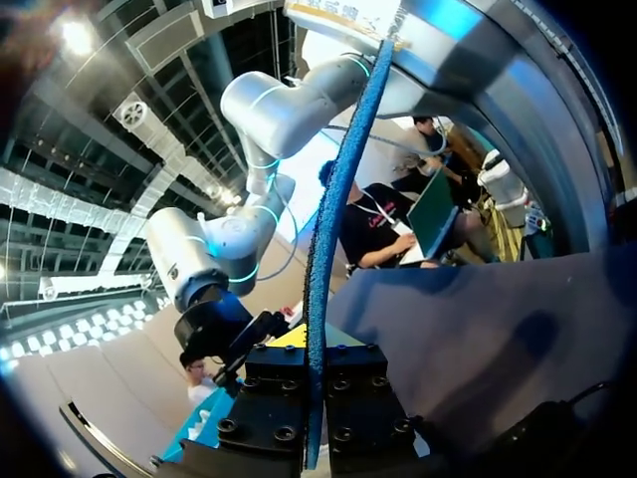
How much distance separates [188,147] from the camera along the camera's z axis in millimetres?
3972

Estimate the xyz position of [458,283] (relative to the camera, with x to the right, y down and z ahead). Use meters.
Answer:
(0.253, 0.071, 0.312)

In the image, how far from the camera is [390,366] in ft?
0.99

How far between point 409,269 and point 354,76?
49.6 cm

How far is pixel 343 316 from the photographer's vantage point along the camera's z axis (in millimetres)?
683

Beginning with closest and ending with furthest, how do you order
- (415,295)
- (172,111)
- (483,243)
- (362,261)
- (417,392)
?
(417,392) < (415,295) < (483,243) < (362,261) < (172,111)

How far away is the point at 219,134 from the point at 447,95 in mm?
5595

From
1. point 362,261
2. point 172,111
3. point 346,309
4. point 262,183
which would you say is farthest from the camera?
point 172,111

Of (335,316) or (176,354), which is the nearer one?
(335,316)

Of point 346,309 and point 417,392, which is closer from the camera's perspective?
point 417,392

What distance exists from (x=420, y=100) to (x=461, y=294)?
0.39 metres

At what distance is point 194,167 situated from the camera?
13.424 feet

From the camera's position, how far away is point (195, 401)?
1106 millimetres

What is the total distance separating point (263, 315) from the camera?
9.20 inches

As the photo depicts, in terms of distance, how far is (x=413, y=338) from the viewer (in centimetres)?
31.3

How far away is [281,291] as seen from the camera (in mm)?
2327

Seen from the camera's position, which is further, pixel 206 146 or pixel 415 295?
pixel 206 146

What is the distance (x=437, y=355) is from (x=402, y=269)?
361mm

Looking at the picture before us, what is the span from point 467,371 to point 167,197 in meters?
6.01

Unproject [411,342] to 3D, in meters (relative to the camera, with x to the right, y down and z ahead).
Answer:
(0.164, 0.170, 0.310)

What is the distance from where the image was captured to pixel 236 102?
0.29m

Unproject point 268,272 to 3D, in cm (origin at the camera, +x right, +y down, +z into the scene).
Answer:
(-55.2, 32.5, 233.3)

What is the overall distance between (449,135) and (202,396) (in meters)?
3.65
